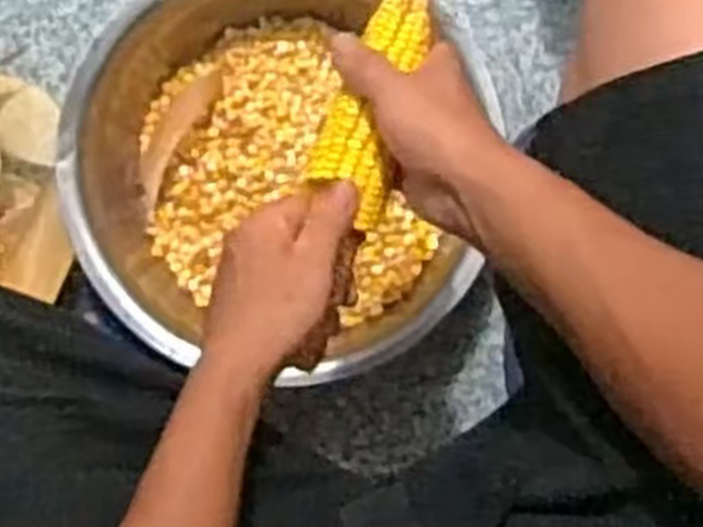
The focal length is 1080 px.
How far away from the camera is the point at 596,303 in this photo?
0.475m

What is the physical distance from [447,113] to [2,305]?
0.801 ft

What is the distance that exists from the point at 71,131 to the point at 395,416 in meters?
0.352

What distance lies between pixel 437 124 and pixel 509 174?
0.048 m

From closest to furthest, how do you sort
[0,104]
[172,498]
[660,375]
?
[660,375]
[172,498]
[0,104]

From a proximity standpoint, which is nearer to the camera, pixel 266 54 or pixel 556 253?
pixel 556 253

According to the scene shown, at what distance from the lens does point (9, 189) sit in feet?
2.987

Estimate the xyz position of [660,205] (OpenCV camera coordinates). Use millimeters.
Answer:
(142, -26, 501)

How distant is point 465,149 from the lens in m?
0.529

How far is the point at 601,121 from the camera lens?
527 millimetres

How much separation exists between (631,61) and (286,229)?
193 mm

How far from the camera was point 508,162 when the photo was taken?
0.520 metres

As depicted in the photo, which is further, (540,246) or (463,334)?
(463,334)

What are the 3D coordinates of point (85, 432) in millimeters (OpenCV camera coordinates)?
(-135, 85, 544)

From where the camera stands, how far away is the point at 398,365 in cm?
90.8

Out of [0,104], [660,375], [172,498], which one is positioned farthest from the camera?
[0,104]

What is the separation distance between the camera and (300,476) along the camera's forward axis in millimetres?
575

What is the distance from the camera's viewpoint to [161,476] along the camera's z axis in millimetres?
502

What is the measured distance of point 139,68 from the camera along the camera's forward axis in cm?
89.8

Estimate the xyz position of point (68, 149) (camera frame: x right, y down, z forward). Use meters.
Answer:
(-0.218, -0.088, 0.827)

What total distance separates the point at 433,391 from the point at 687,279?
1.523ft

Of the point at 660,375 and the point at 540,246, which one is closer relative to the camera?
the point at 660,375

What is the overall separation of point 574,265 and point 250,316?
0.166 meters
